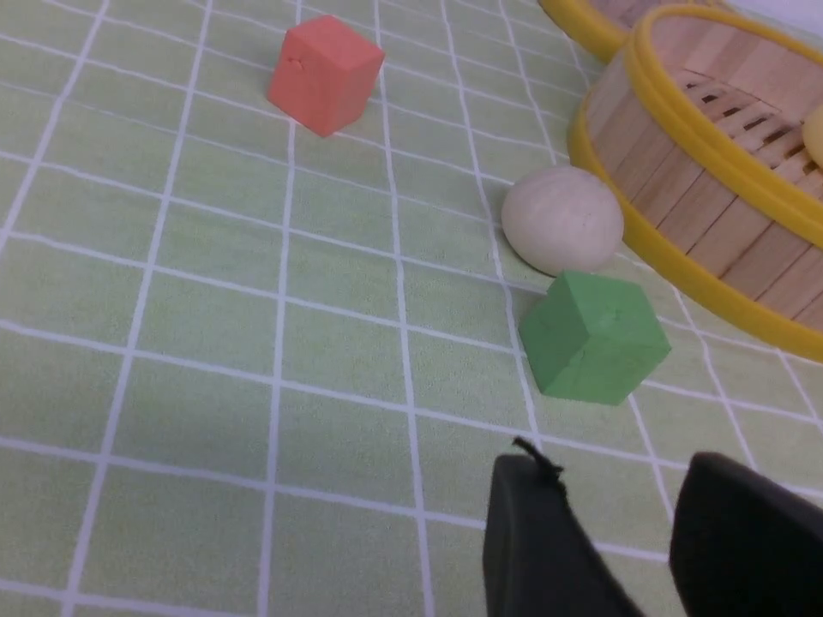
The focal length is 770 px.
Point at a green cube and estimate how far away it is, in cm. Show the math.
Pixel: (597, 345)
Opposite edges: (540, 390), (640, 288)
Size in pixels = √((640 - 540)² + (390 - 288)²) = 143 px
True size ≈ 5.4 cm
Depth = focal length × true size / size in pixels = 770 × 5.4 / 143 = 29.1 cm
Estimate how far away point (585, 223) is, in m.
0.33
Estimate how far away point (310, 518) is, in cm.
22.8
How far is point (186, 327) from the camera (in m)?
0.26
